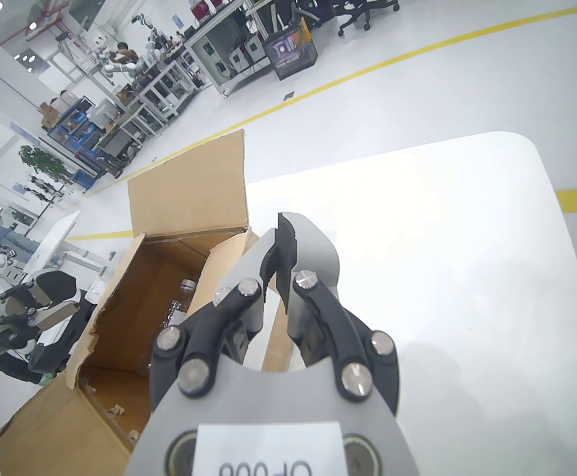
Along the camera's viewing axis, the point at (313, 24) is 2.92m out.
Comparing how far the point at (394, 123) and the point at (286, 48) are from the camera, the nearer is the point at (394, 123).
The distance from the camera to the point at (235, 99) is 3.10m.
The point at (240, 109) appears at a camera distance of 2.75m.
